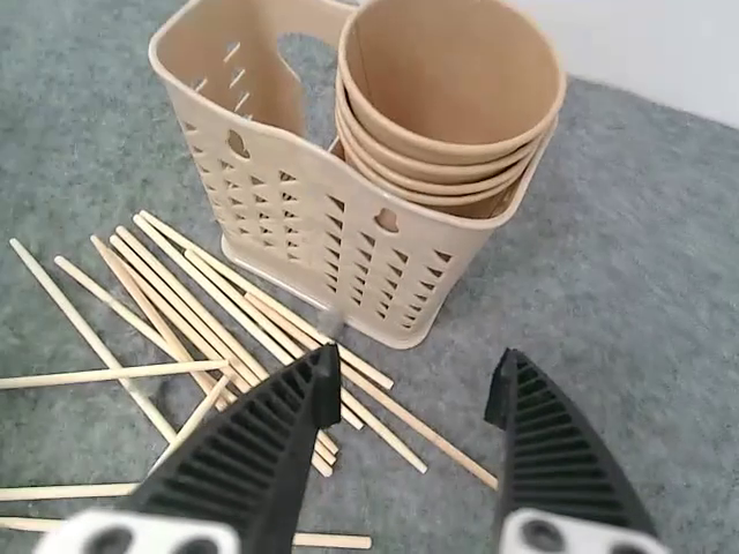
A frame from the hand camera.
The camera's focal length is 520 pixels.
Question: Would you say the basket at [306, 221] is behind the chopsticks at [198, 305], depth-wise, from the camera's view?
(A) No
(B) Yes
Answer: (A)

